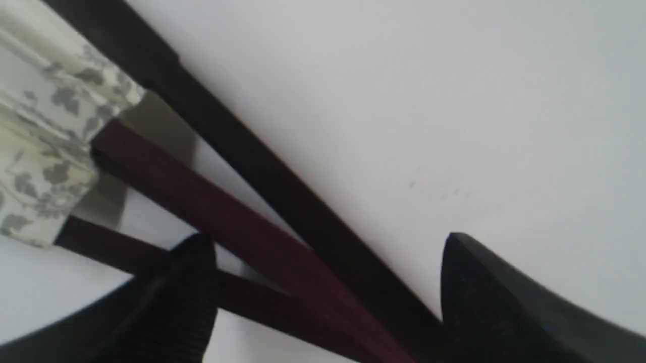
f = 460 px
the maroon ribs near 202,201 depth along approach from the gripper tips (cm) ... 0.9
the maroon ribs near 202,201 left or right of hand ... left
Wrist-cam up/down from the gripper's centerline toward the maroon ribs near 202,201 ... up
